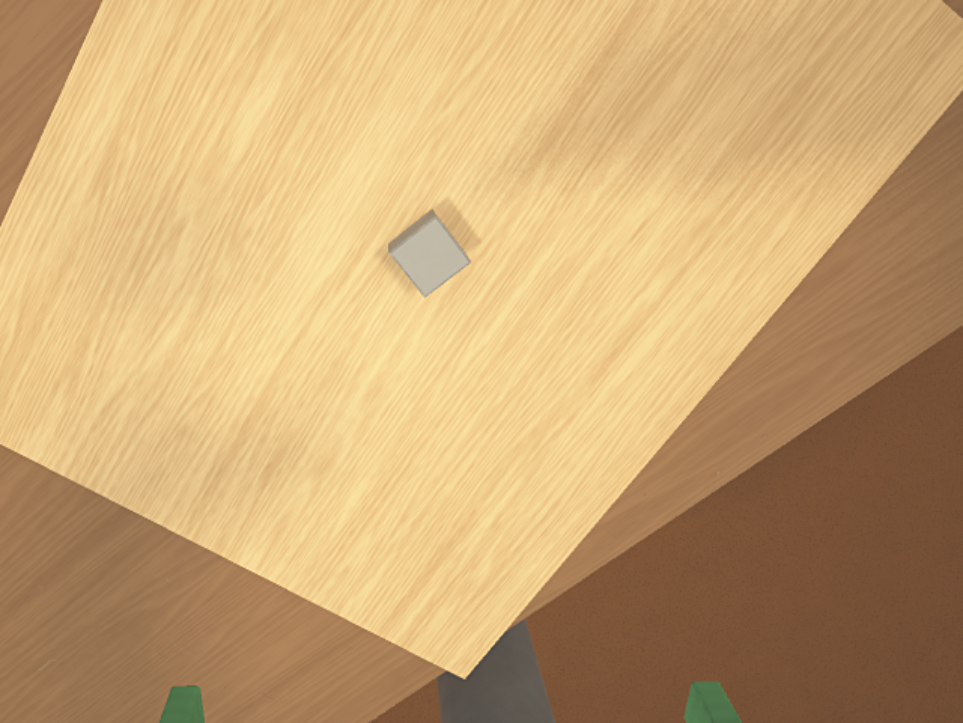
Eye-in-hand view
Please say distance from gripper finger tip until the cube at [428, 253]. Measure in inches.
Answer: Roughly 9.8 inches
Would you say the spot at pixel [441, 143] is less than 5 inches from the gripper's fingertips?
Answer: No
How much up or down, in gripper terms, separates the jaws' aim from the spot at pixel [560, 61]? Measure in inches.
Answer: Up: 4.3 inches
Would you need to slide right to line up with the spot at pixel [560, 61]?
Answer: Yes
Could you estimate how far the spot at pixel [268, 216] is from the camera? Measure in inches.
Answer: Roughly 14.0 inches
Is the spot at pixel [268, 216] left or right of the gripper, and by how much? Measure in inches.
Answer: Left: 2.8 inches
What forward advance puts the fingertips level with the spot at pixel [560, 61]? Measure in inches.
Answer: Roughly 11.0 inches
